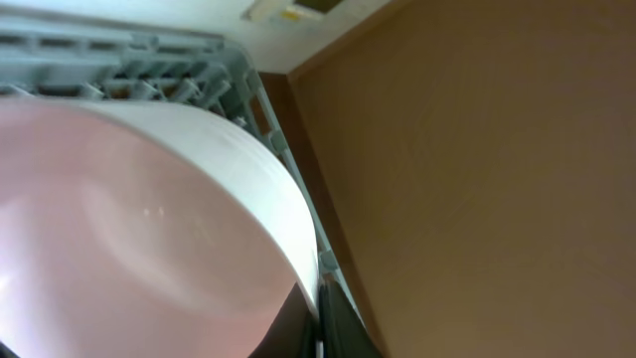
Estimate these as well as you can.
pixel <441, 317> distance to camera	62.5 cm.
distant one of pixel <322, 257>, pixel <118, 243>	Pixel <322, 257>.
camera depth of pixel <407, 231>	62.7 cm.
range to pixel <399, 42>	56.6 cm.
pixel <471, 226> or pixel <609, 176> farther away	Pixel <471, 226>.
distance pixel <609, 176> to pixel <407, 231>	31.3 cm.
